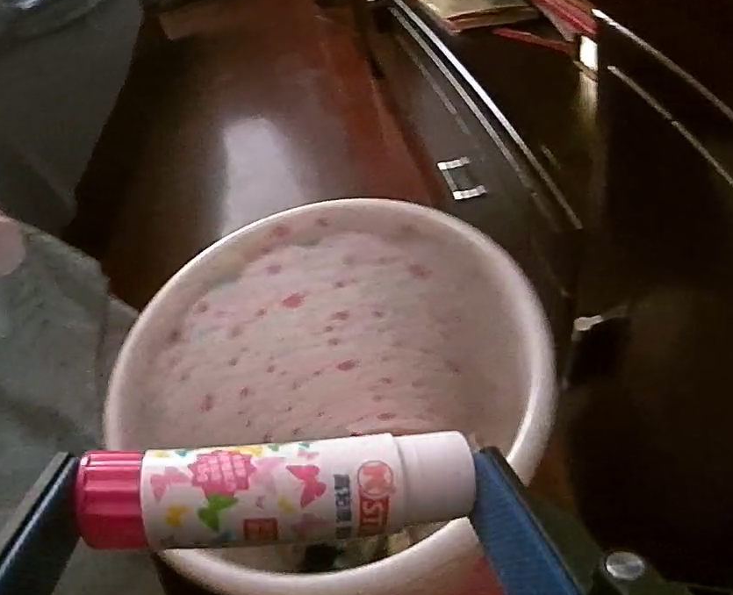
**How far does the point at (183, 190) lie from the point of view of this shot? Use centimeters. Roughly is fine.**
121cm.

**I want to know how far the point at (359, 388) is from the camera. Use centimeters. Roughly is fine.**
44cm.

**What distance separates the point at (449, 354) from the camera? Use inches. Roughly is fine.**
14in.

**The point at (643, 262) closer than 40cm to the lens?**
Yep.

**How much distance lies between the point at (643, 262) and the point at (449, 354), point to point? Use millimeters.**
149mm.

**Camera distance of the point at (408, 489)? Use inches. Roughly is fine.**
4in.

